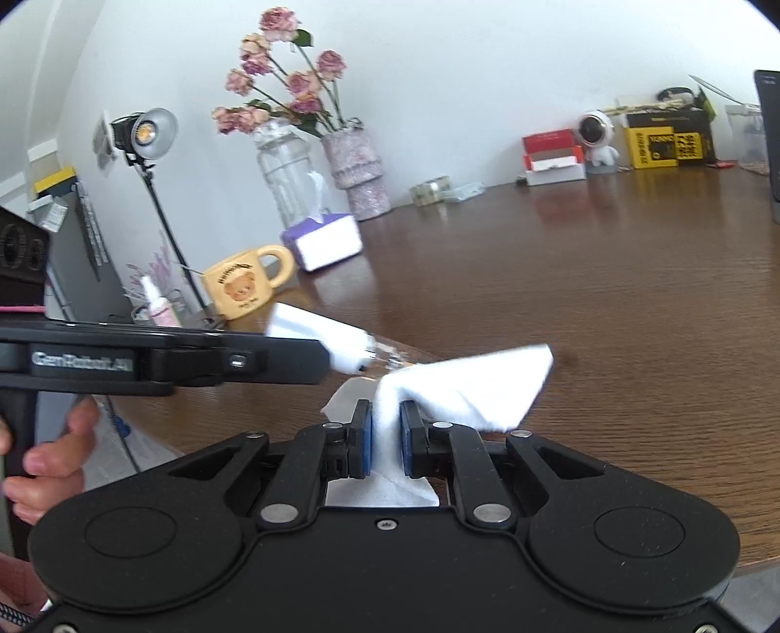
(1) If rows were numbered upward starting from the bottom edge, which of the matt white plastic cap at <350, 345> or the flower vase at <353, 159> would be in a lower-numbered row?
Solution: the matt white plastic cap
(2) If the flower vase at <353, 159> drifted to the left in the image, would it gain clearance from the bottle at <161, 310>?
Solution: no
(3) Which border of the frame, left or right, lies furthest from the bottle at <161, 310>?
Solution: right
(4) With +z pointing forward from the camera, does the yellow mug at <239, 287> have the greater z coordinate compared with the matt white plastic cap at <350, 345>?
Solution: yes
